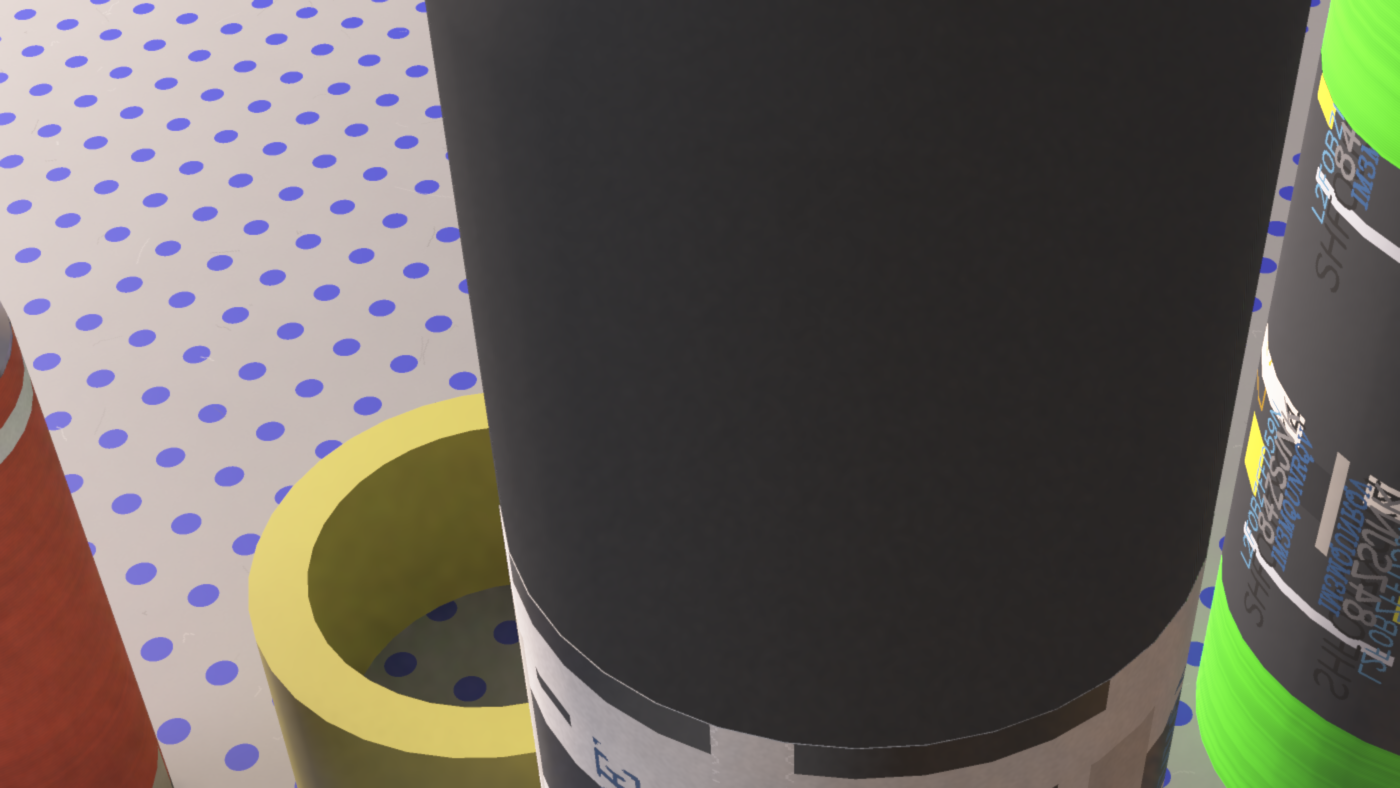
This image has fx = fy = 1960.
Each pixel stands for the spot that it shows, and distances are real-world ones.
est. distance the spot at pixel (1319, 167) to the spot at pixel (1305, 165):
0.8 centimetres.
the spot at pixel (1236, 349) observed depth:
20.3 centimetres.
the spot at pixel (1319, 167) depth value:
30.9 centimetres.
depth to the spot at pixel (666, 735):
22.0 centimetres.
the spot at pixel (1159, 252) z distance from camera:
17.7 centimetres.
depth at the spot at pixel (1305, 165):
31.7 centimetres.
